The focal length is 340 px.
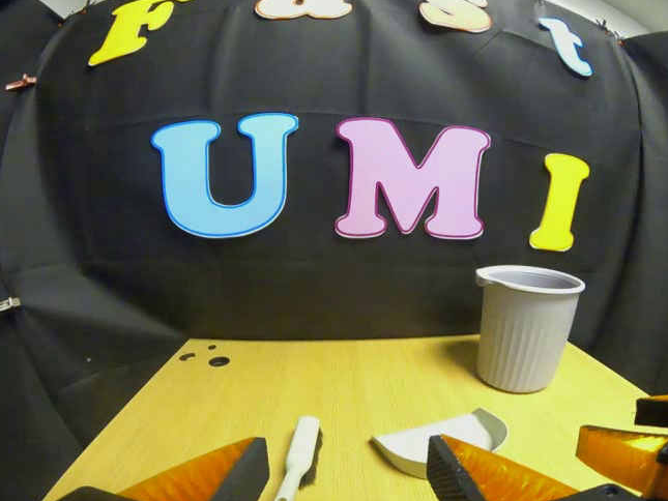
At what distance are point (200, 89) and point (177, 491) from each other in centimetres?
72.6

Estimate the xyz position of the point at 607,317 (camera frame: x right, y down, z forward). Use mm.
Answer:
(832, 192, 735)

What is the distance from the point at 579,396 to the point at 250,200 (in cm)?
81.0

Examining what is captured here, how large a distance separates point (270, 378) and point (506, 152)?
73.1cm

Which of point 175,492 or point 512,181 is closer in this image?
point 175,492

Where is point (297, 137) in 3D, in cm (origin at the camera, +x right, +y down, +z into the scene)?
(-7.1, -25.8, 62.4)

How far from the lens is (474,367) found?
0.618 meters

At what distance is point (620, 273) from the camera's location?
27.42 inches

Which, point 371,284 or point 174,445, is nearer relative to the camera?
point 174,445

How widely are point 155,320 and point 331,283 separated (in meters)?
0.451

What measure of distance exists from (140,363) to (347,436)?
59.8 centimetres

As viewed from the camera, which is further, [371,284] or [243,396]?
[371,284]

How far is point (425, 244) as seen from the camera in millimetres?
698

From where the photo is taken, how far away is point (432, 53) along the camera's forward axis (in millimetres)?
575

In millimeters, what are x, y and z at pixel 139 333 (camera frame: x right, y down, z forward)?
(-503, 225, 720)

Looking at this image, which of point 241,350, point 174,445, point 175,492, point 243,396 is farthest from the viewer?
point 241,350

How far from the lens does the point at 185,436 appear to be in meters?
0.382

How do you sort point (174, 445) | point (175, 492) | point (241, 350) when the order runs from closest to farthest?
point (175, 492) → point (174, 445) → point (241, 350)

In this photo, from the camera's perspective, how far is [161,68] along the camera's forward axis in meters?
0.552

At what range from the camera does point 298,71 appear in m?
0.582

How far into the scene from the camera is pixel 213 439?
384 millimetres

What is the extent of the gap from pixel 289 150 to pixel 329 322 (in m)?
0.435

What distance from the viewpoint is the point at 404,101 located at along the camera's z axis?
60.9 cm
